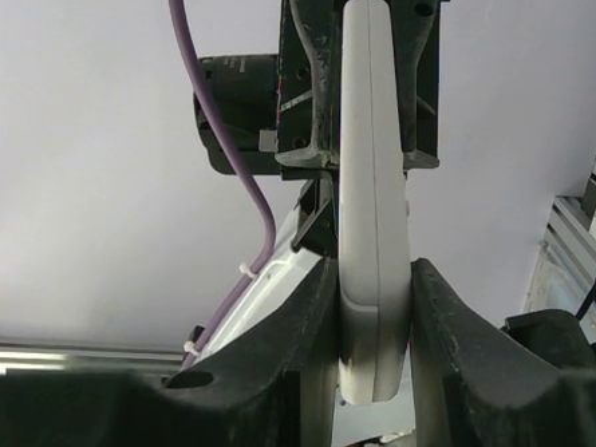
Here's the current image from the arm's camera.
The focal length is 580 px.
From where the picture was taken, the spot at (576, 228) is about 26.9 in away.
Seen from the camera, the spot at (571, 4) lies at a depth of 24.9 in.
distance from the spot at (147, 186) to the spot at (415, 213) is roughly 13.8 in
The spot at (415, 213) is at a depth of 30.6 in.
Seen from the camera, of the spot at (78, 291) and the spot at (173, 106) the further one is the spot at (78, 291).
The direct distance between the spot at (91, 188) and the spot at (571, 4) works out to 24.8 in.
